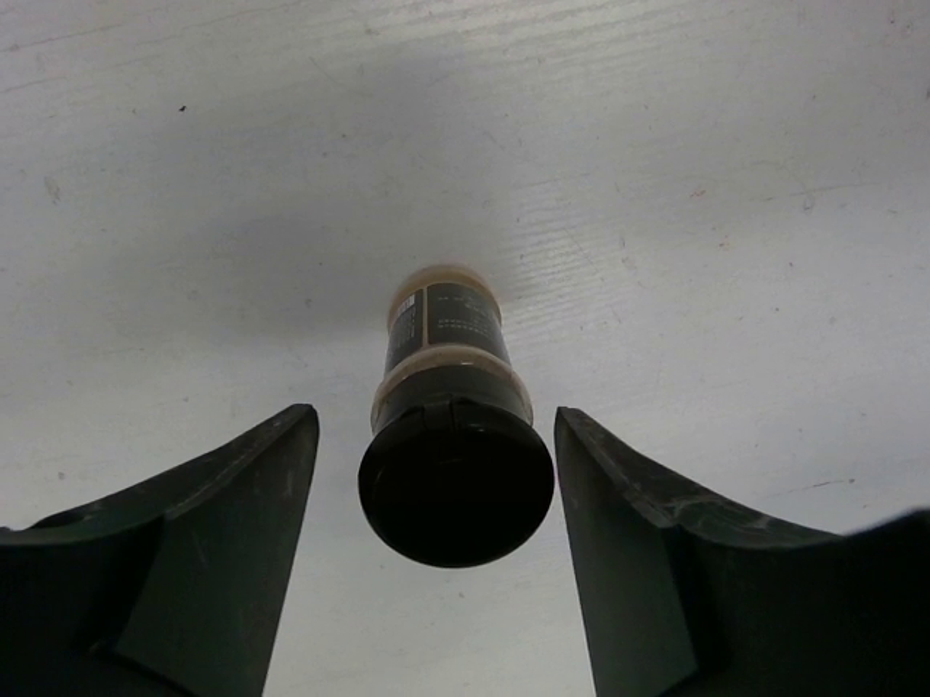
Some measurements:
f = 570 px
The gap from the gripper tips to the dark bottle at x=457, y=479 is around 3.7 cm.
